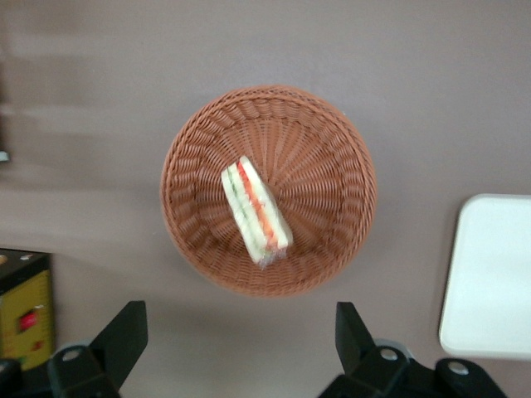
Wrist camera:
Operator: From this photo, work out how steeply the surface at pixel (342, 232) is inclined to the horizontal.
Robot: 57°
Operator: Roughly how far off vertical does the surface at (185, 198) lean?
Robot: 32°
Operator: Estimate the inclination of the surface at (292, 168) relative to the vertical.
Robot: 82°
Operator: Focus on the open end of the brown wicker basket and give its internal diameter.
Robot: 0.28 m
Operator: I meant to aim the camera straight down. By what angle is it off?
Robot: 11°
